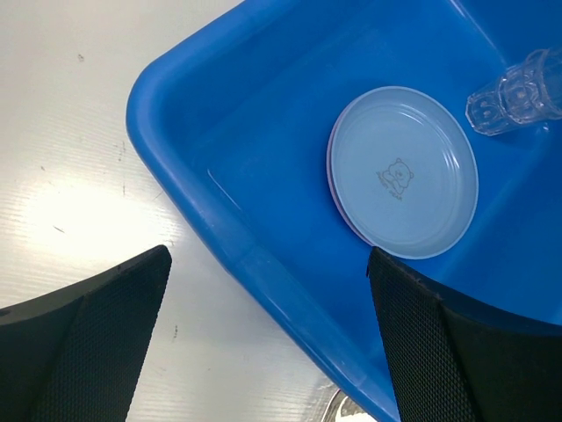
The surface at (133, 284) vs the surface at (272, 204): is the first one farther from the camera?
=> No.
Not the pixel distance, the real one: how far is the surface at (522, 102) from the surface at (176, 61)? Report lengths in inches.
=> 15.2 inches.
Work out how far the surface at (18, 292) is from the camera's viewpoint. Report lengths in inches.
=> 11.9 inches.
